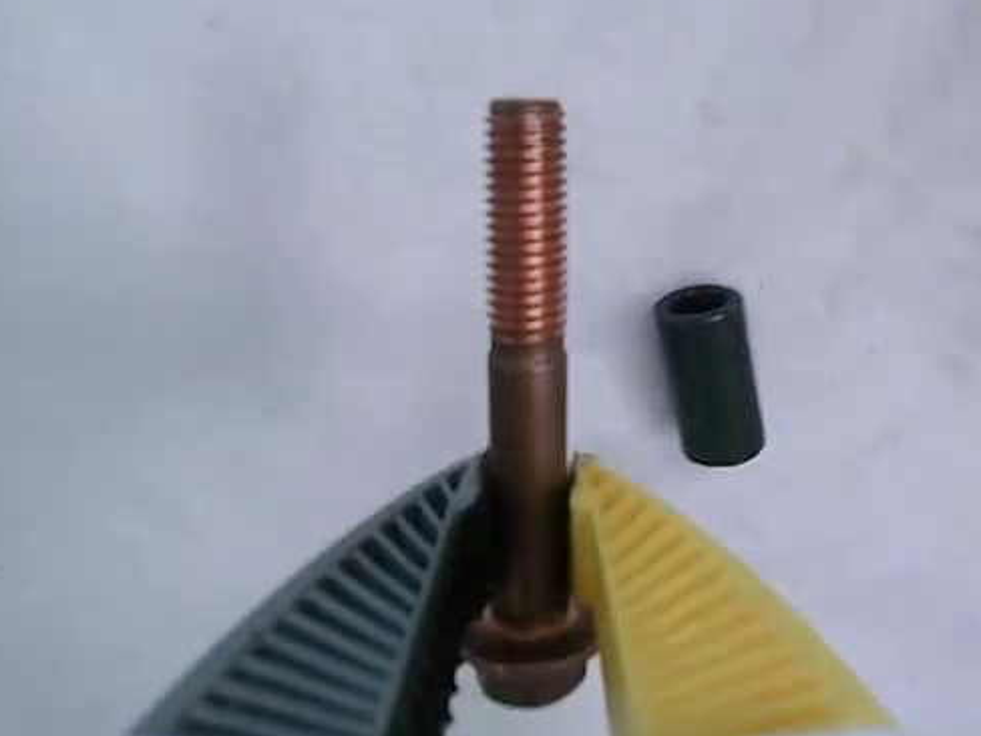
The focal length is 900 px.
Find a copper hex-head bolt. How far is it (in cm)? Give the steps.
Pixel: (529, 646)
Edge pixels: (529, 101), (529, 706)
Span in the image = 706 - 101 = 605 px
Physical span ≈ 7.9 cm
Distance = focal length · physical span / span in the image = 900 · 7.9 / 605 = 11.8 cm
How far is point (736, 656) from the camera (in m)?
0.09
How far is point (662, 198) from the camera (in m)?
0.18
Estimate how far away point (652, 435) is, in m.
0.20
